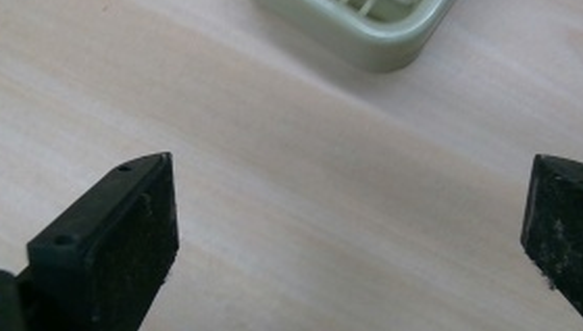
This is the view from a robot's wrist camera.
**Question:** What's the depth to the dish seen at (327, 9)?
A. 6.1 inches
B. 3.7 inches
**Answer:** A. 6.1 inches

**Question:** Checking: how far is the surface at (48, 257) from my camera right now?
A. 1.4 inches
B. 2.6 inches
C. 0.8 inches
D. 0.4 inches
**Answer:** B. 2.6 inches

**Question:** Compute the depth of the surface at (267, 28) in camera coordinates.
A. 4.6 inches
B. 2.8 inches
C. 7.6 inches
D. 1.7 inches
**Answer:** C. 7.6 inches

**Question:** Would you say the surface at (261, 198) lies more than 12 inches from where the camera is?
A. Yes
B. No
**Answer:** B. No

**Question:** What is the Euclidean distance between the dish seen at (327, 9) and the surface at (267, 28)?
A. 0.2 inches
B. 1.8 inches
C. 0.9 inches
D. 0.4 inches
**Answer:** B. 1.8 inches

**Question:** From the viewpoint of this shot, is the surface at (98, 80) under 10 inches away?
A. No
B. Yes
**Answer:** B. Yes

